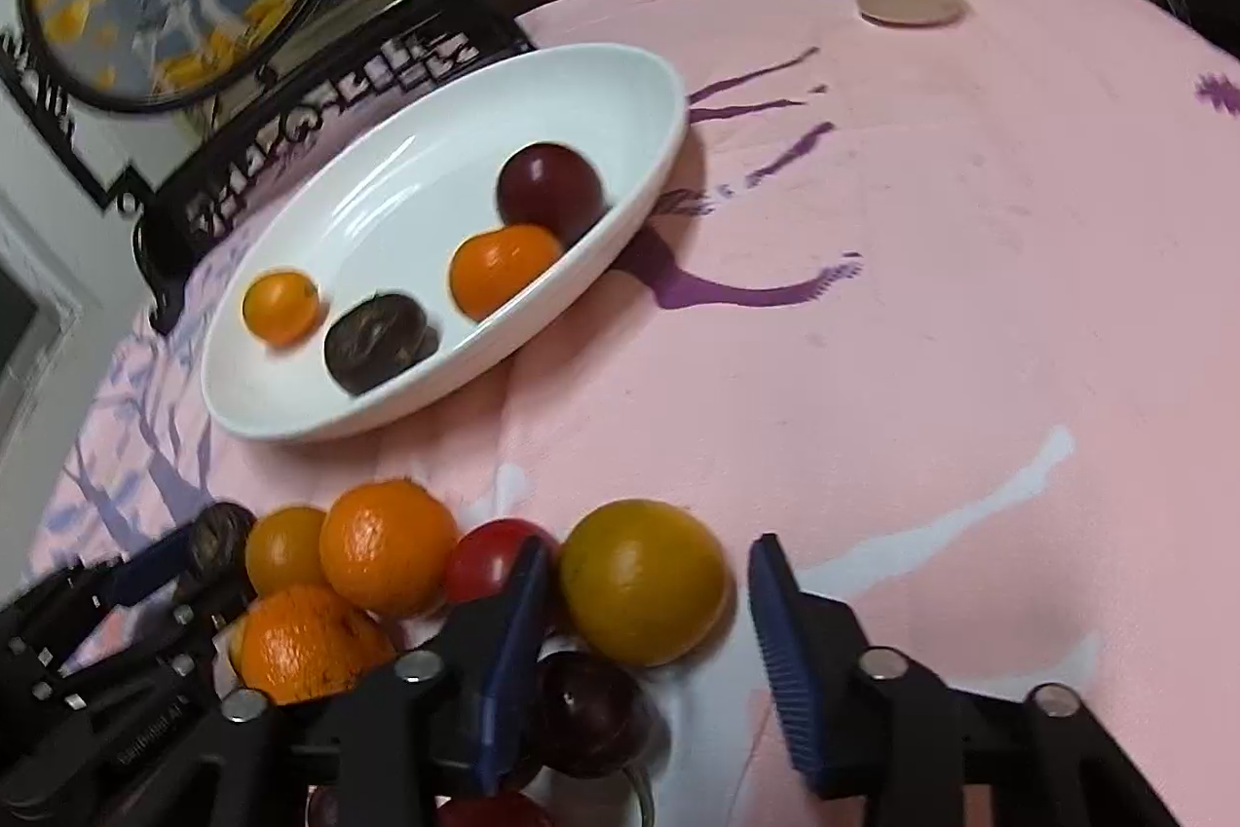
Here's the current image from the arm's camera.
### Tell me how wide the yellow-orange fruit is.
Roughly 1.4 inches.

